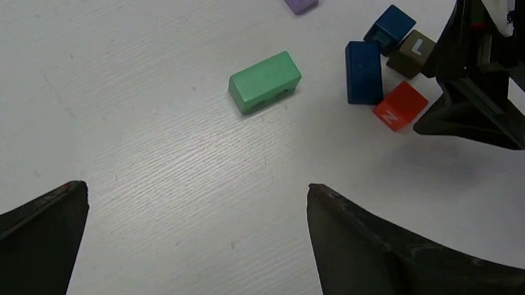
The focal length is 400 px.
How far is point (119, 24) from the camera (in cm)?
39.9
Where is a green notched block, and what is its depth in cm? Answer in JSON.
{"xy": [269, 80], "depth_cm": 35.3}
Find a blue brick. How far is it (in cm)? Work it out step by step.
Position in the image: (394, 25)
Endpoints: (377, 21), (402, 40)
Size in the image = sqrt((402 - 377)^2 + (40 - 21)^2) = 31 px
True size ≈ 2.9 cm
Distance from the camera = focal length * true size / size in the image = 400 * 2.9 / 31 = 37.4 cm
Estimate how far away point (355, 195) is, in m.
0.358
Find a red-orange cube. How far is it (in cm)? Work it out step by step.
Position in the image: (403, 103)
Endpoints: (385, 122), (416, 91)
Size in the image = sqrt((416 - 385)^2 + (122 - 91)^2) = 44 px
True size ≈ 3.8 cm
Distance from the camera = focal length * true size / size in the image = 400 * 3.8 / 44 = 34.5 cm
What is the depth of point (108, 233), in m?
0.350
